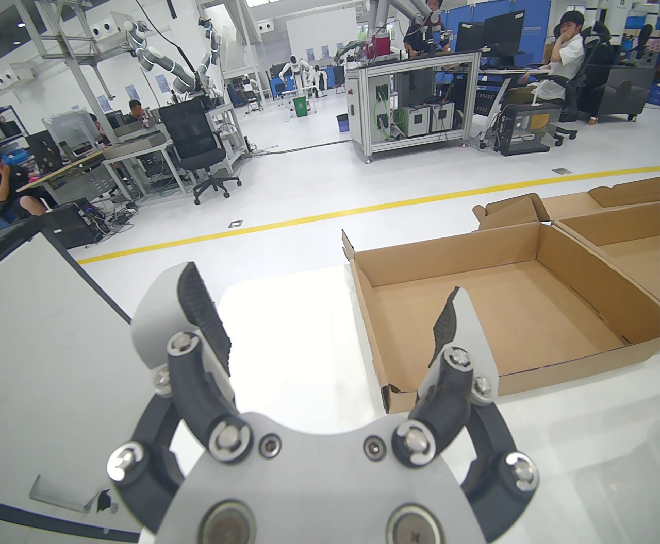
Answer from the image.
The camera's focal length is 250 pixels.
Comparing how far point 293,67 and point 475,122 are from the camera, the nearer is point 475,122.
Relative to the camera, point 506,303 sits at a depth of 1.1 feet.
Point 526,66 is at a depth of 7.6 feet.
Point 526,66 and point 284,50 are 16.9 feet apart.
Seen from the camera, point 498,58 lies at a depth of 7.9 feet.
